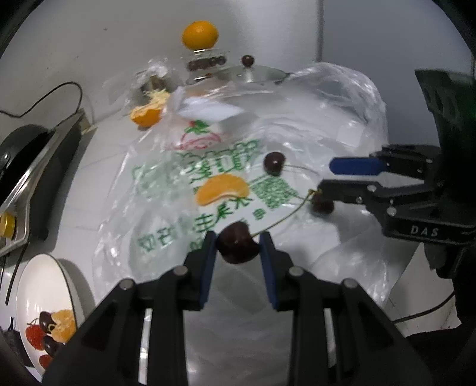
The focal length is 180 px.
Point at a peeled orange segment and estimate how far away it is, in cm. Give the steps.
Location: (222, 190)
Edge pixels: (196, 193), (246, 183)
Size in pixels = sqrt((246 - 196)^2 + (193 - 183)^2) = 51 px
Real size: about 5.7 cm
Depth = focal length * real size / size in pixels = 180 * 5.7 / 51 = 20.1 cm
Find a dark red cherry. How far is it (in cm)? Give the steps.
Location: (238, 248)
Edge pixels: (220, 254), (251, 236)
Size in pixels = sqrt((251 - 220)^2 + (254 - 236)^2) = 36 px
Real size: about 2.3 cm
Depth = focal length * real size / size in pixels = 180 * 2.3 / 36 = 11.5 cm
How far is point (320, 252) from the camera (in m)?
0.154
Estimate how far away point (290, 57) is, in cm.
59.2
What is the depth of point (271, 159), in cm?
21.3
